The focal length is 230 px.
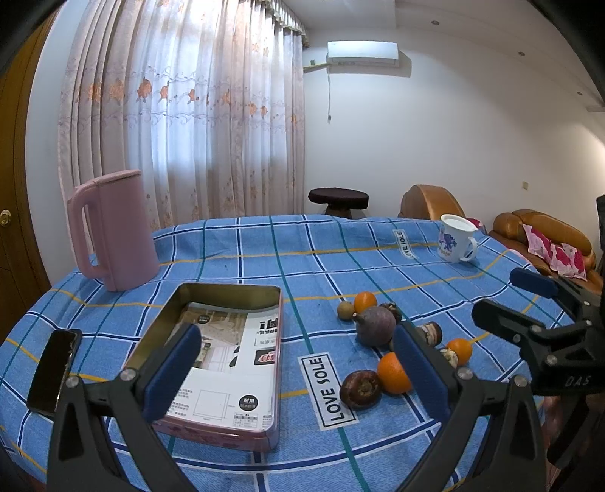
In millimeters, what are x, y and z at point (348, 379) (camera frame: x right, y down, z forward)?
(49, 114, 195)

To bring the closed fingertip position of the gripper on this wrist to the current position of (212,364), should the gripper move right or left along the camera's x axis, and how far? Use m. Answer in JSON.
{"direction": "left", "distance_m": 0.094}

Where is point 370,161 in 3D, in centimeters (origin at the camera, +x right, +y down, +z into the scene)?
(84.1, -110.0, 235.9)

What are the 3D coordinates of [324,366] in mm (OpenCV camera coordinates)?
(31, 120, 236)

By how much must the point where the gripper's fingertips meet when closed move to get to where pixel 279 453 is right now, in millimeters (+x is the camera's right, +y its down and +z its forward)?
(-14, 130, 14)

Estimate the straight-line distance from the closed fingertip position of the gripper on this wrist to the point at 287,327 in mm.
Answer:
176

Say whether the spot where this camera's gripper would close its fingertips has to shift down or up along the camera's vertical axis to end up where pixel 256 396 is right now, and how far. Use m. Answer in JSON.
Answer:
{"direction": "down", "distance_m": 0.102}

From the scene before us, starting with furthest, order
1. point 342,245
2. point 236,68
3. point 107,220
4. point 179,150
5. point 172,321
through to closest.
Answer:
point 236,68 → point 179,150 → point 342,245 → point 107,220 → point 172,321

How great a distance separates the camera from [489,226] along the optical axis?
206.2 centimetres

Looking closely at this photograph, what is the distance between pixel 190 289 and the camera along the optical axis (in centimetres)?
30.7

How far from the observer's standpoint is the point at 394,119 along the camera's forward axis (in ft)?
6.741

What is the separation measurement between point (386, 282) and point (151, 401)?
40.6cm

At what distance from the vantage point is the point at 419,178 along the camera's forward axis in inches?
87.54

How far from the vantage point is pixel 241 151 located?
1.493 m

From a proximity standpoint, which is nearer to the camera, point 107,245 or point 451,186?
point 107,245

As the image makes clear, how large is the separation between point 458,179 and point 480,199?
0.388 metres

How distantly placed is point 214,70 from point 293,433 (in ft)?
5.638

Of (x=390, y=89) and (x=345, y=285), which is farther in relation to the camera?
(x=390, y=89)

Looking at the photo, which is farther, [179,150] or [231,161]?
[231,161]

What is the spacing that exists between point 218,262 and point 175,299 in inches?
6.93

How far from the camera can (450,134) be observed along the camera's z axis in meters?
1.879

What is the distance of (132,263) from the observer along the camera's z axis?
35.3 cm

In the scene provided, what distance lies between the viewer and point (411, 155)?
215.3cm

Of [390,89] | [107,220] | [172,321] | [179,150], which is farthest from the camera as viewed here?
[390,89]

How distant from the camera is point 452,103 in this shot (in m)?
1.701

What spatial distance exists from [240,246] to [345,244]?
0.234m

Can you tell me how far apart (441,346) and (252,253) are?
0.391 meters
